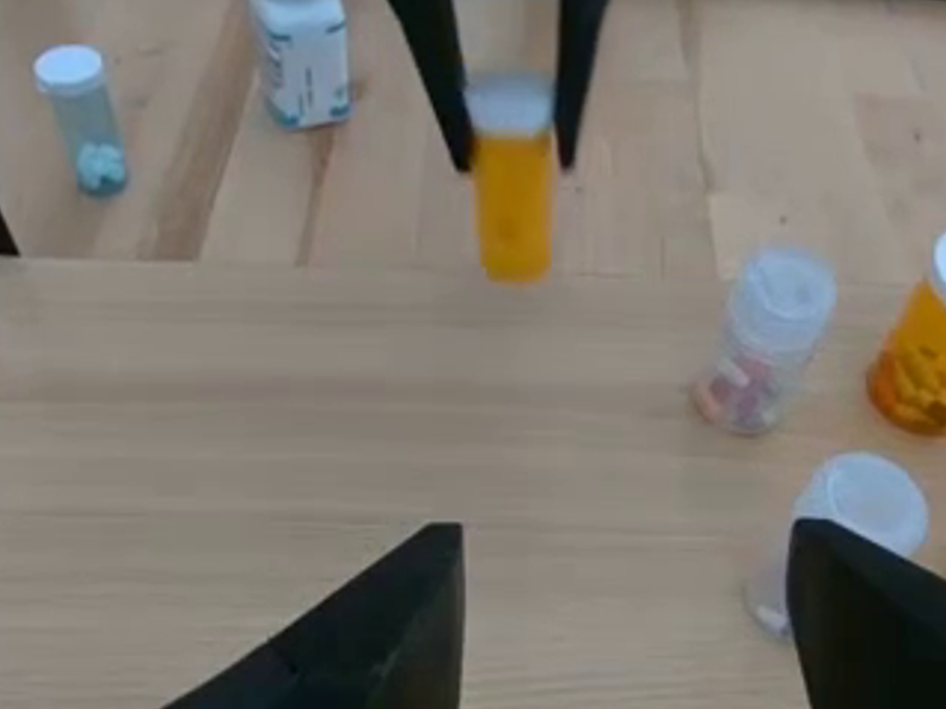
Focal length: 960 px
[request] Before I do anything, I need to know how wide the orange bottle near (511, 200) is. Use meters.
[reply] 0.022 m
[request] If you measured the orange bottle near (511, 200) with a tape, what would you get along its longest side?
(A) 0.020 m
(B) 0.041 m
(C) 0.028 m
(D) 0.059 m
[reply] (D)
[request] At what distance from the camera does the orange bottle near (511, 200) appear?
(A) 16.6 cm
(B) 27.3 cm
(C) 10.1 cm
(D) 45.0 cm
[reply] (B)
